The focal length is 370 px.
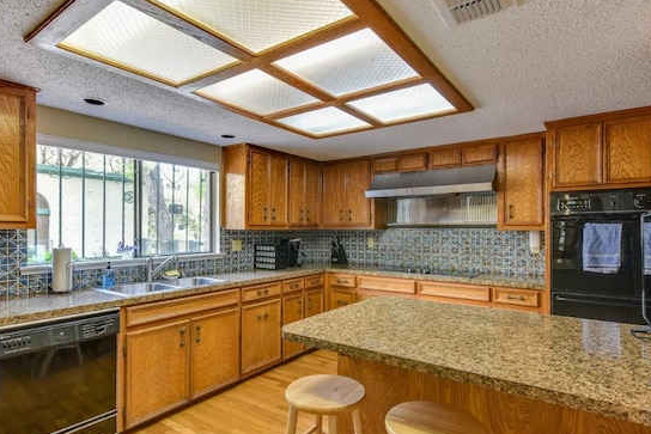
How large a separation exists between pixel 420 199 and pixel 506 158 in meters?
1.00

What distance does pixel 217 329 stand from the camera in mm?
2994

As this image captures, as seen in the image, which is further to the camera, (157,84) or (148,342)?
(148,342)

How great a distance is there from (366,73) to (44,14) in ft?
4.74

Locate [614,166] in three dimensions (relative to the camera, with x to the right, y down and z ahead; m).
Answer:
(2.15, -0.37, 2.82)

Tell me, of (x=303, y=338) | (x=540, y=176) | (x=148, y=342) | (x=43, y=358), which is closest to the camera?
(x=303, y=338)

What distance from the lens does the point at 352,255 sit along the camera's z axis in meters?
4.85

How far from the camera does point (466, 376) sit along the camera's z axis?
116 centimetres

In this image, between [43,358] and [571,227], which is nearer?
[43,358]

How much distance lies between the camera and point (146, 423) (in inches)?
97.3

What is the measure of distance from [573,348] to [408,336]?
1.98 feet

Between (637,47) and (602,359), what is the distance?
1473 millimetres

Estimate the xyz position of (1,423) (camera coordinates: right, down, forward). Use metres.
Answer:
(-1.68, 1.07, 1.85)

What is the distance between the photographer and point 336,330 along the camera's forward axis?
160 centimetres

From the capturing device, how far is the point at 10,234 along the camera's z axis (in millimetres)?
2395

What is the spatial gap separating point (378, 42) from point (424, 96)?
2.66 ft

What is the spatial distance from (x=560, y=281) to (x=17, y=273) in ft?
12.8

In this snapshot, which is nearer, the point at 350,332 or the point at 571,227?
the point at 350,332

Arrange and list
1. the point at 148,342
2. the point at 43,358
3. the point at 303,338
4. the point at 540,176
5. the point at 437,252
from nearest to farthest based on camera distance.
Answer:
the point at 303,338 < the point at 43,358 < the point at 148,342 < the point at 540,176 < the point at 437,252

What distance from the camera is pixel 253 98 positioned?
2403 mm

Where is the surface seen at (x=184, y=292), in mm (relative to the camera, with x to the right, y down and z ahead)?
(-1050, 563, 2725)

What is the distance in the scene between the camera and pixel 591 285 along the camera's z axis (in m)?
2.78

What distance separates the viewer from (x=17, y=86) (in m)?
2.19
